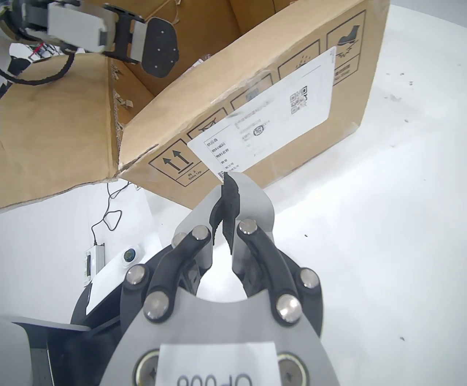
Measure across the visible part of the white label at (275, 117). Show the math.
True span ≈ 12.8 cm
Edge pixels: (205, 164), (333, 80)
Span in pixels = √((333 − 205)² + (164 − 80)²) = 153 px
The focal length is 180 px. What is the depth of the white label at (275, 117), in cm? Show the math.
Depth = focal length × true span ÷ span in pixels = 180 × 12.8 ÷ 153 = 15.1 cm
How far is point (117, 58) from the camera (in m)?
0.20
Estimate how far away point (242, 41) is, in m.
0.13
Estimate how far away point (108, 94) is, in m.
0.19
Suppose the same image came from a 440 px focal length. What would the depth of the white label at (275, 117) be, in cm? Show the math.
Depth = focal length × true span ÷ span in pixels = 440 × 12.8 ÷ 153 = 36.8 cm
